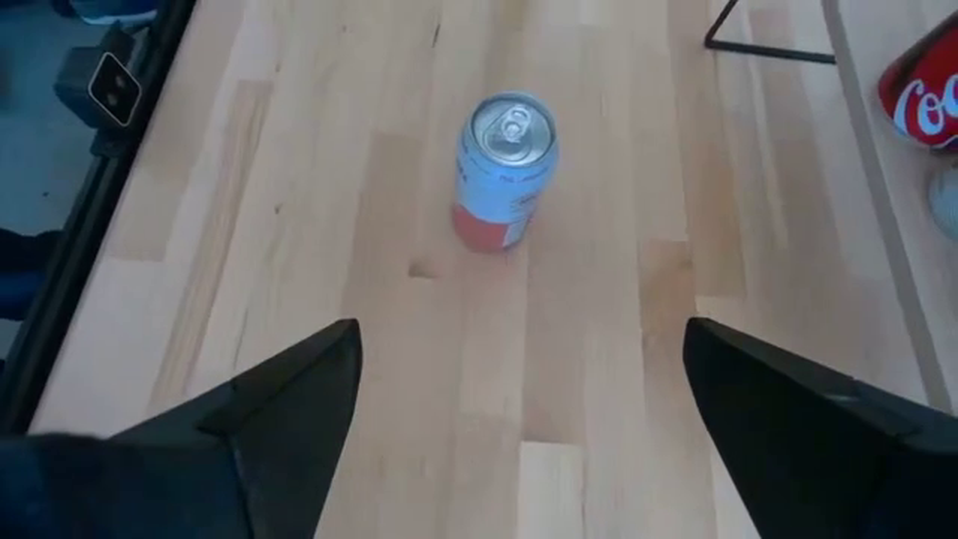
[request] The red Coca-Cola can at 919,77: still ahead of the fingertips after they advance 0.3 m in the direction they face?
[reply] no
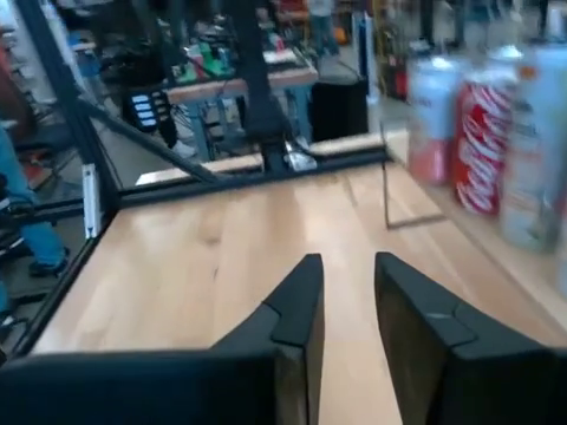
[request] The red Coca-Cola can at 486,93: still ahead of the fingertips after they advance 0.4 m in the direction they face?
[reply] no
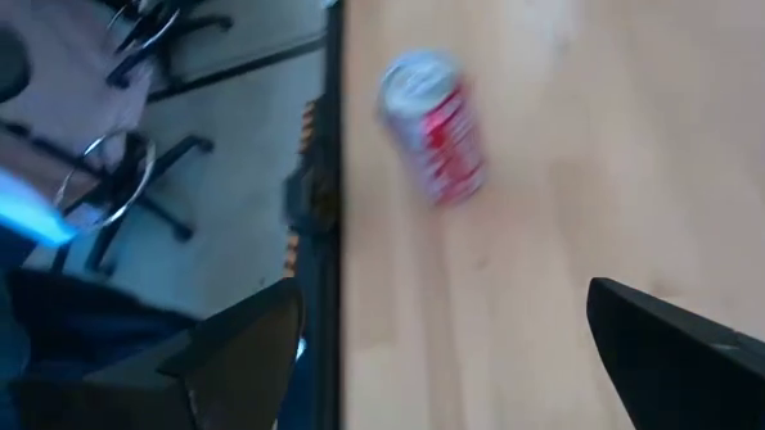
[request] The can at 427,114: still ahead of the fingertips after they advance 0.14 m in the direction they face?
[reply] yes
